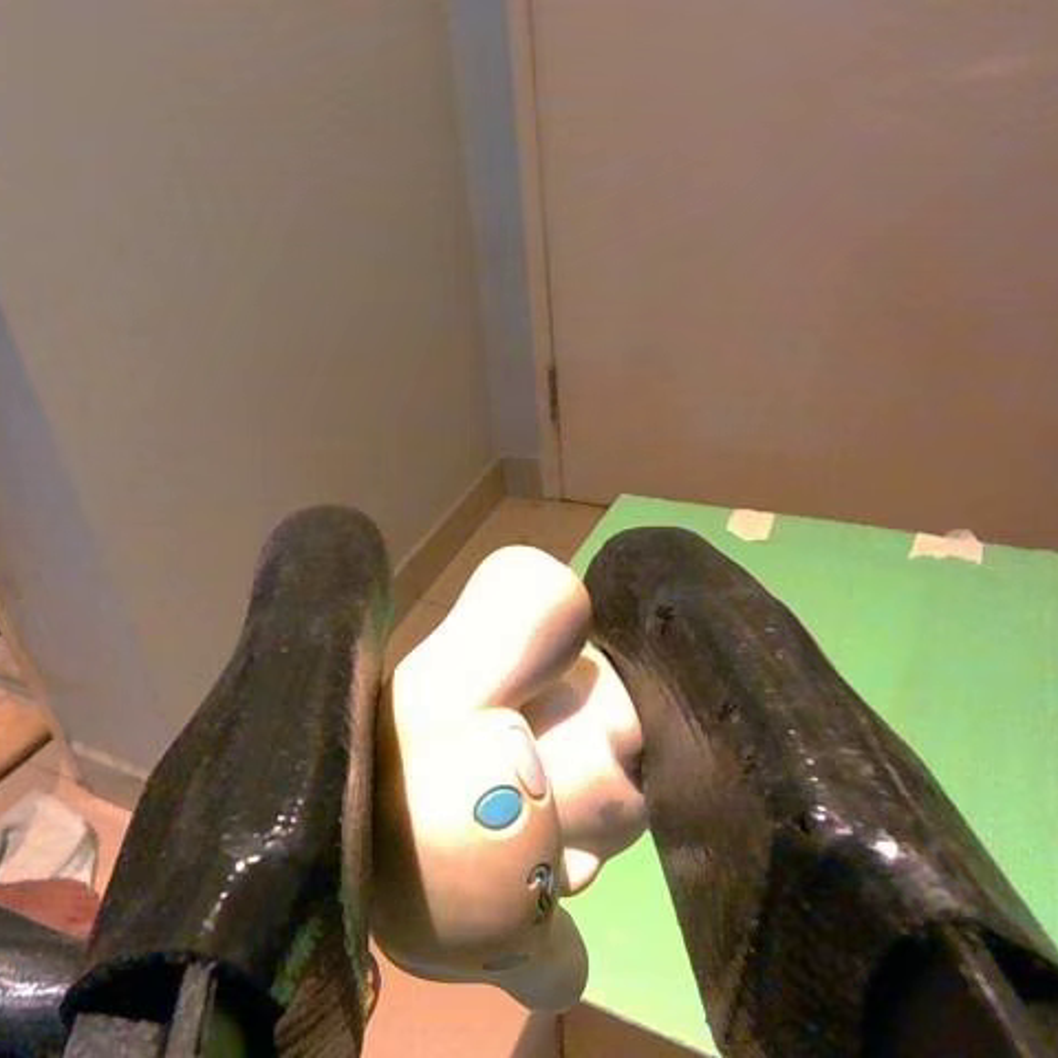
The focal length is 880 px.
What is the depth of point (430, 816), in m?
0.076
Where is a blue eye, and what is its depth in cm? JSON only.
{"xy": [501, 805], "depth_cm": 7.7}
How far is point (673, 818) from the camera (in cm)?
8.1
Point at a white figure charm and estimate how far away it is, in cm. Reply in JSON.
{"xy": [510, 728], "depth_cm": 8.2}
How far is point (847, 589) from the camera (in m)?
0.635
